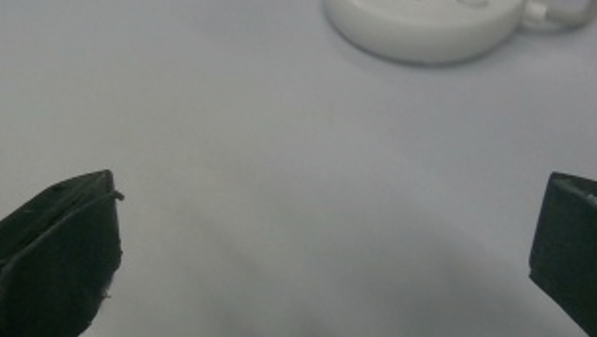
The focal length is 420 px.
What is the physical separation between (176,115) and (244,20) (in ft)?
0.29

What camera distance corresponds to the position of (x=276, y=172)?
199 mm

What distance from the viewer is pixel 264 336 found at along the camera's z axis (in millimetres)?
155

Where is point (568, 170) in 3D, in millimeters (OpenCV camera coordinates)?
(125, 1, 201)

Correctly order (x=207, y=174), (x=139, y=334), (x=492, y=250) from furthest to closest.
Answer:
(x=207, y=174) > (x=492, y=250) > (x=139, y=334)

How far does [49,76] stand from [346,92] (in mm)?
171

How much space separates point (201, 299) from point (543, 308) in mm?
129

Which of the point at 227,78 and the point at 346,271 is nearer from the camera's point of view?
the point at 346,271

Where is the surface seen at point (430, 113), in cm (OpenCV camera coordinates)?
(6.8, -2.8, 22.2)

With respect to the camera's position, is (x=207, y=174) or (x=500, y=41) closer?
(x=207, y=174)

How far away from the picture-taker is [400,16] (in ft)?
0.73

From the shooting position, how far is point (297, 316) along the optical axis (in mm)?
160

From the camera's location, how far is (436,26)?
219 millimetres

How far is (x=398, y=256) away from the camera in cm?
17.5

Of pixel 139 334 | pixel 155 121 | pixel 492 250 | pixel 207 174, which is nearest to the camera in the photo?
pixel 139 334

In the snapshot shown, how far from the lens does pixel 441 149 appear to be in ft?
0.68

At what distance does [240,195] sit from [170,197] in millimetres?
32

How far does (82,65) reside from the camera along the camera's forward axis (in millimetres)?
245

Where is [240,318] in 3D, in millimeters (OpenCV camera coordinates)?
(-22, 57, 159)

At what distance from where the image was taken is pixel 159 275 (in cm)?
16.8

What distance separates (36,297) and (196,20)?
241mm

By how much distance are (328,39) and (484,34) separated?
0.09 metres
